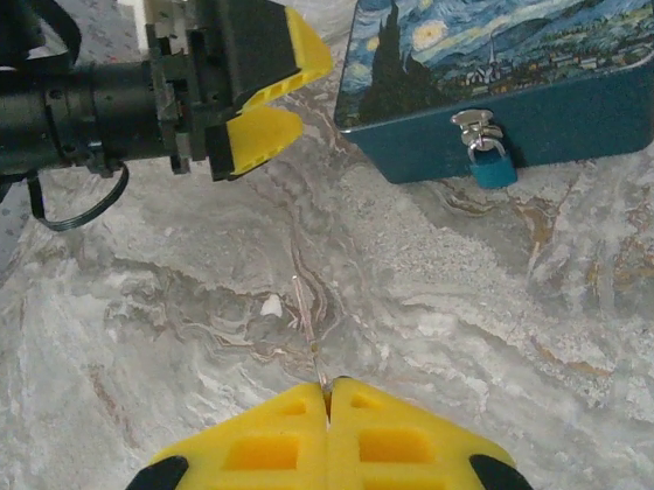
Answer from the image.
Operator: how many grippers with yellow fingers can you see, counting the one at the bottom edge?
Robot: there are two grippers with yellow fingers.
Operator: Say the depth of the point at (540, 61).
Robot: Approximately 22.3 centimetres.
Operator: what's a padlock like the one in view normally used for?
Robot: it's used to lock something shut so others can't open it.
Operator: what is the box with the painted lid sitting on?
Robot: a marble-patterned surface
